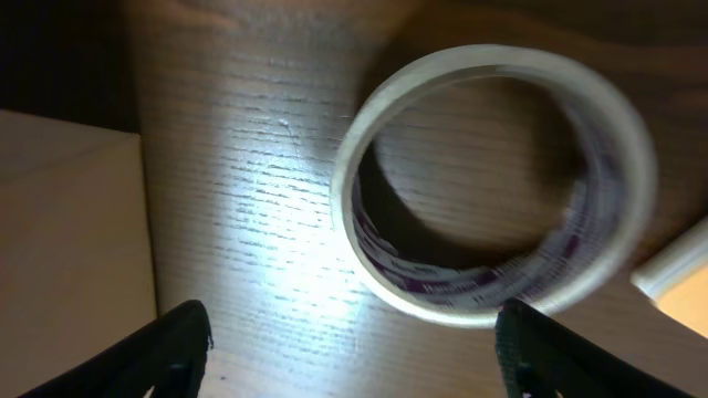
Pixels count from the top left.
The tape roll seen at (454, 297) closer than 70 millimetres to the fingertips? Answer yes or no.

Yes

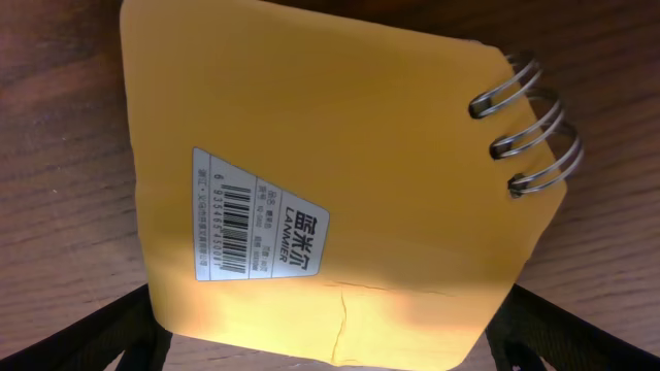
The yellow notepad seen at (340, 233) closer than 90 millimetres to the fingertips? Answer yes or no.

Yes

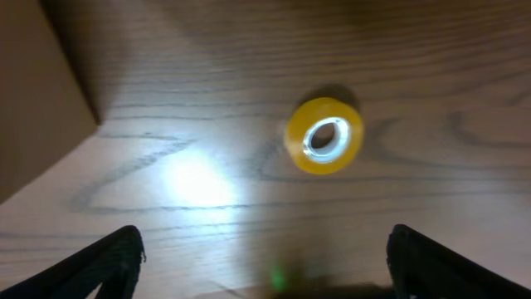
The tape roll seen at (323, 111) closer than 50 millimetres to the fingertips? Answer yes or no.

No

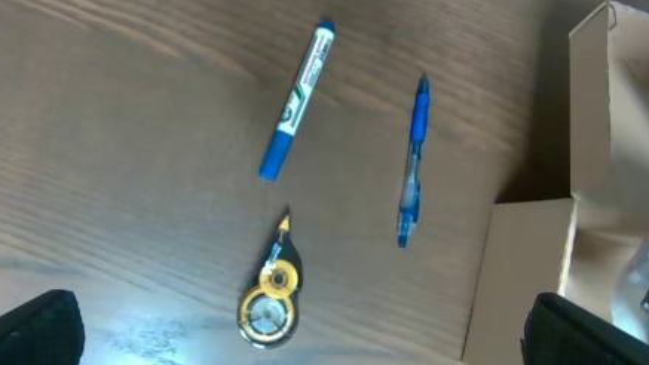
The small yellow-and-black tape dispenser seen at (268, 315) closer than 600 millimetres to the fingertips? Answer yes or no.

Yes

